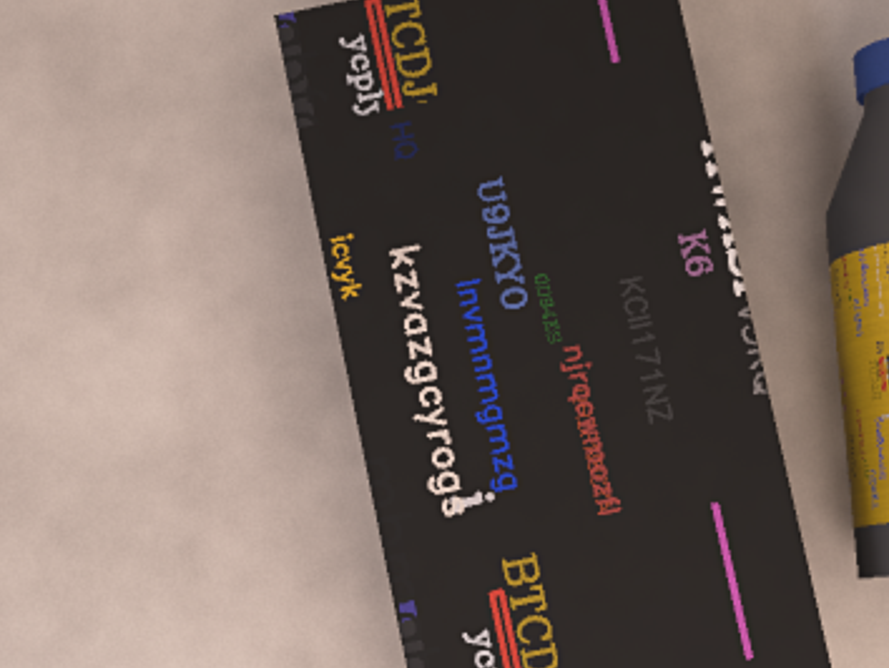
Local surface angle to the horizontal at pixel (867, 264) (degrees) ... 49 deg
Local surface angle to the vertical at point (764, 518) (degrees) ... 90 deg
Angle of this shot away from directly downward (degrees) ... 11 deg
